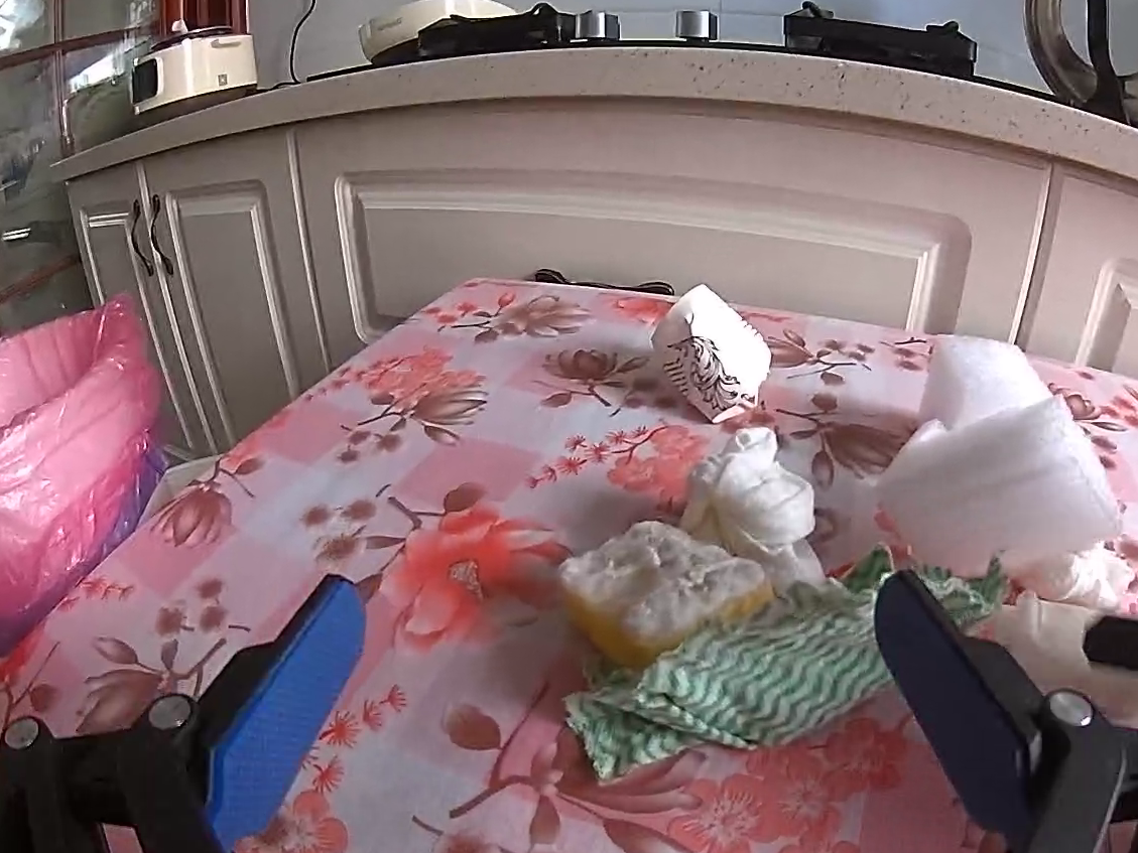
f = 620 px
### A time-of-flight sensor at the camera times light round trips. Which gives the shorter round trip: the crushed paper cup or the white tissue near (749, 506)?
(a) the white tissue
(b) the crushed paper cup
(a)

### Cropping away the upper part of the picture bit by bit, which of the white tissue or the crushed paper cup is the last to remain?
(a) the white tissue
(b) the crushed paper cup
(a)

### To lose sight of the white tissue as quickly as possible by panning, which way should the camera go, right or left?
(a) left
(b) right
(a)

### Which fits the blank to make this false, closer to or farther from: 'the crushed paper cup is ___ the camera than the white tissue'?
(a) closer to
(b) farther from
(a)

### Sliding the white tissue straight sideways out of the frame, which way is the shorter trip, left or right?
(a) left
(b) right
(b)

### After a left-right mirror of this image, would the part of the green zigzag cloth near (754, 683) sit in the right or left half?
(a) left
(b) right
(a)

